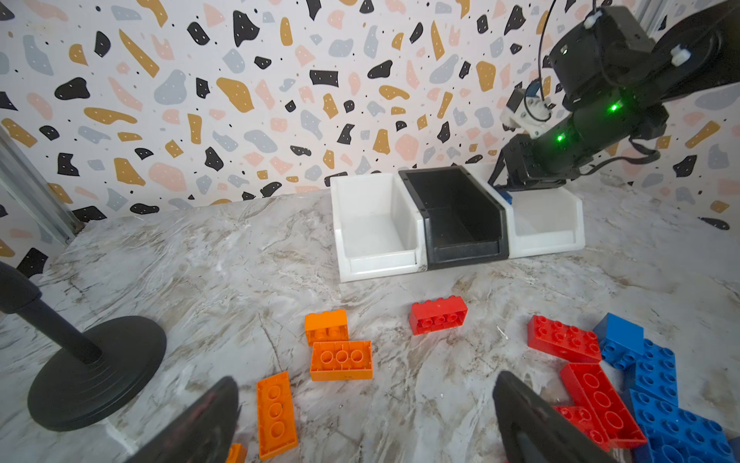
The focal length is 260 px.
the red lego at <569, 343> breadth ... 37 millimetres.
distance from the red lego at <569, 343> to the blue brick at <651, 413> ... 76 millimetres.
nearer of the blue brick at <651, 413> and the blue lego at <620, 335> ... The blue brick.
